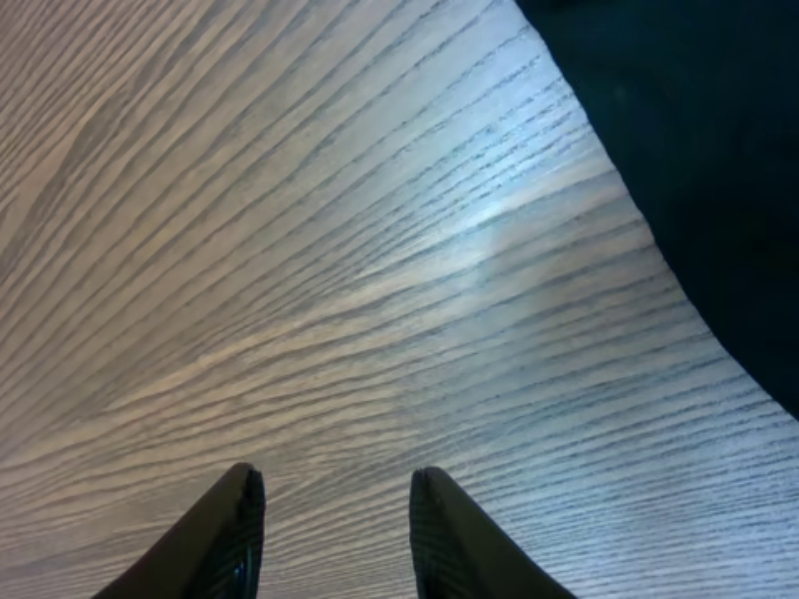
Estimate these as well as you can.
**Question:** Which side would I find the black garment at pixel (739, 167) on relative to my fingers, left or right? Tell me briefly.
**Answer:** Right, no doubt.

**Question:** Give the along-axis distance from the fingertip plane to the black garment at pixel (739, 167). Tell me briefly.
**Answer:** 7.0 cm.

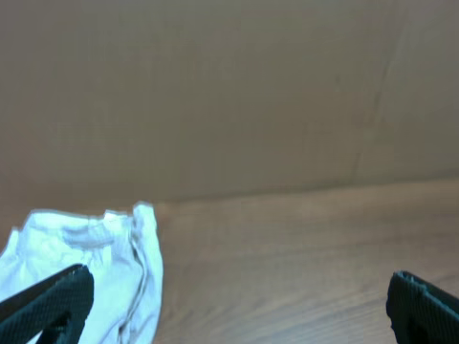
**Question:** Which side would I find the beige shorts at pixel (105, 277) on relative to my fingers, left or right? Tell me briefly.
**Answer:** Left, no doubt.

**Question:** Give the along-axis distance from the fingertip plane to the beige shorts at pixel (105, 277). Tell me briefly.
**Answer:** 28.0 cm.

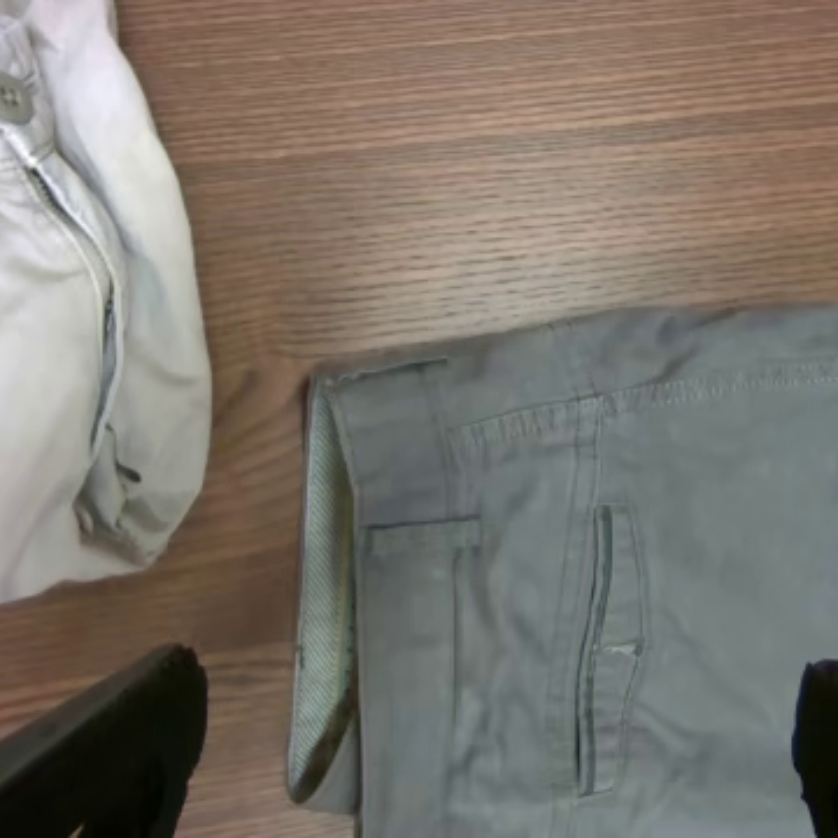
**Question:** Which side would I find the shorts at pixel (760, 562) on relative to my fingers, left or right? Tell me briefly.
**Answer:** Right, no doubt.

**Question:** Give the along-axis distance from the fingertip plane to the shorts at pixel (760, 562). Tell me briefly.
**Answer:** 23.1 cm.

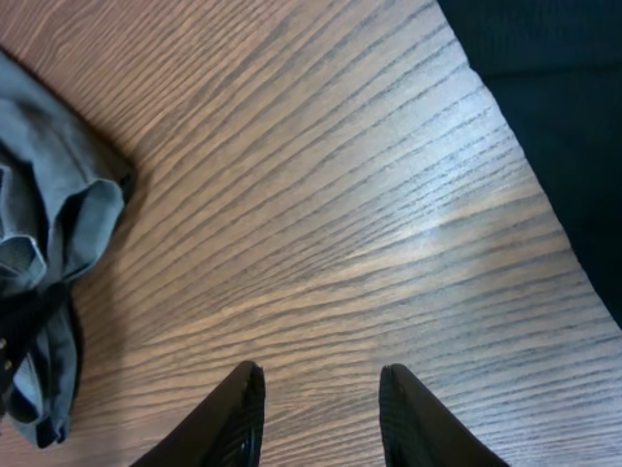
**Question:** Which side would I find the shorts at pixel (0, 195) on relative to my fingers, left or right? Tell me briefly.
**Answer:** Left, no doubt.

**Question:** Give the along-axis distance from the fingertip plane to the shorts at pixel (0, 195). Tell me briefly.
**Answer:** 15.5 cm.

